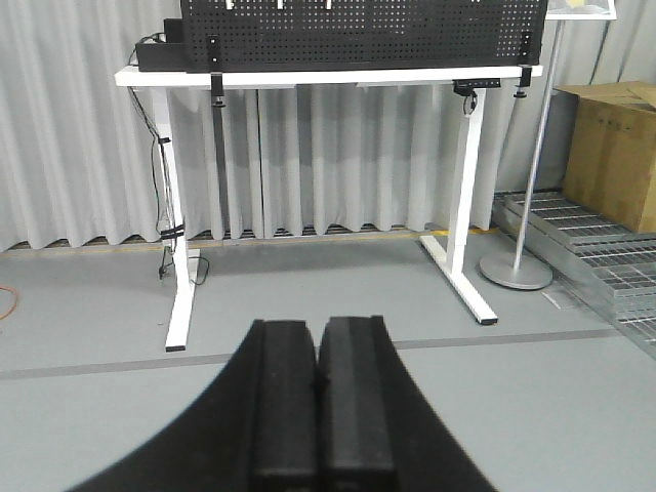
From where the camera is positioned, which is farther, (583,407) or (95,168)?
(95,168)

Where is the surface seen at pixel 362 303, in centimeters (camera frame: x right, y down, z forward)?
(17.2, 29.1, 183.4)

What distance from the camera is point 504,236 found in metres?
2.353

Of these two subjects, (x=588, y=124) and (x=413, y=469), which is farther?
(x=588, y=124)

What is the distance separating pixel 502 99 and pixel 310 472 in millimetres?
2296

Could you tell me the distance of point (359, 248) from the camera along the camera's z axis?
7.361ft

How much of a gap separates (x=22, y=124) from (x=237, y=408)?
2.267 m

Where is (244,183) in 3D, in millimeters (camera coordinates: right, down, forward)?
(-304, -173, 2179)

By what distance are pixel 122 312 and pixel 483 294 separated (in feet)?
4.265

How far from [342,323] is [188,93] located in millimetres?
2041

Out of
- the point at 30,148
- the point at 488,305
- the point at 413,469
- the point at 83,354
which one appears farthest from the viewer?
the point at 30,148

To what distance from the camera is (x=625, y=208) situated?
194.1 cm

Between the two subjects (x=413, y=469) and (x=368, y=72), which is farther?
(x=368, y=72)

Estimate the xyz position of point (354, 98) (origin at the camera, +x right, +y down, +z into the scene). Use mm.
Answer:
(161, -513, 2073)

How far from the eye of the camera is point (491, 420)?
1327 millimetres

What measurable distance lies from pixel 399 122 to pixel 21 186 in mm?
1568

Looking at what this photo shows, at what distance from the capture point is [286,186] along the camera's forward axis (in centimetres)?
220.1

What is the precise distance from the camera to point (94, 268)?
206.3cm

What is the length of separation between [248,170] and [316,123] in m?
0.351

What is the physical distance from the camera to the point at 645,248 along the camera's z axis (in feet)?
6.267

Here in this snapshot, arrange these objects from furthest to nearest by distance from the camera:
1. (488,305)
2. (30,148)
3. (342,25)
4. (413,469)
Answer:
(30,148)
(488,305)
(342,25)
(413,469)

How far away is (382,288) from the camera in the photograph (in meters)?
1.936

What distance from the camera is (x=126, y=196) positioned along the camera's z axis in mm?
2189
